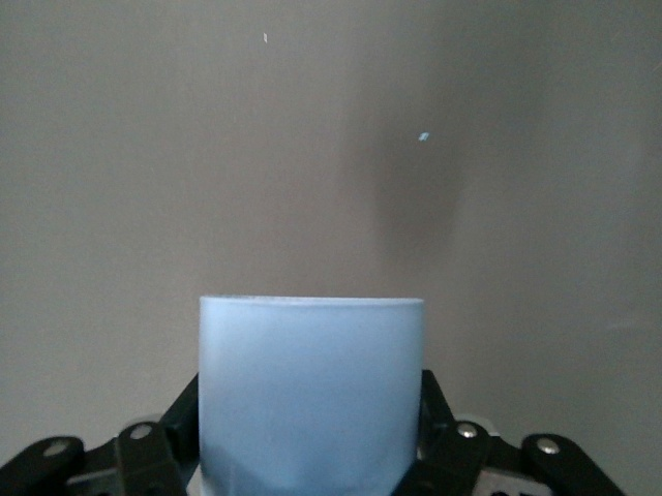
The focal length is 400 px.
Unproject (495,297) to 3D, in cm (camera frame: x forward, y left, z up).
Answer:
(36.8, -14.9, -4.4)

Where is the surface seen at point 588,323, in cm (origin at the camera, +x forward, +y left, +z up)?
(37.3, -23.9, -7.0)

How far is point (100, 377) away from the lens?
1.199ft

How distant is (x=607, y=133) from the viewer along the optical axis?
0.35 metres

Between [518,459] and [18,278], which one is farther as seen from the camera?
[18,278]

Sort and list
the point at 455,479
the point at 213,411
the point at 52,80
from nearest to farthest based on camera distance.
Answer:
the point at 455,479 → the point at 213,411 → the point at 52,80

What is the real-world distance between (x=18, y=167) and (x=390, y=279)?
0.34 m

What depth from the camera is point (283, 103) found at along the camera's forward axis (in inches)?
13.39

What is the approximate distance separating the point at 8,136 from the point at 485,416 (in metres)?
0.49

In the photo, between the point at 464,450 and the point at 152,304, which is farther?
the point at 152,304

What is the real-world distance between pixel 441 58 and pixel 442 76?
0.050ft

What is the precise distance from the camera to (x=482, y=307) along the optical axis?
369 millimetres

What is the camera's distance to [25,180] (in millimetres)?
341

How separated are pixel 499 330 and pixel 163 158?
0.34m

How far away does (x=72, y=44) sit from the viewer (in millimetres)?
328

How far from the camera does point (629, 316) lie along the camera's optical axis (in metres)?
0.37

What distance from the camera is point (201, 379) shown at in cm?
11.5

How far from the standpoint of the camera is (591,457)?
1.279 ft

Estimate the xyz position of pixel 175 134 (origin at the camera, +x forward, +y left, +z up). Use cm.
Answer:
(34.1, 13.6, 9.8)

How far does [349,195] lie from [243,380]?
0.872 feet

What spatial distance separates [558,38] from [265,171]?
0.904 ft

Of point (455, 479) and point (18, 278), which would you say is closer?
point (455, 479)

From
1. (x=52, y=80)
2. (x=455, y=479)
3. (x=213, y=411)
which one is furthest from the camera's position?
(x=52, y=80)
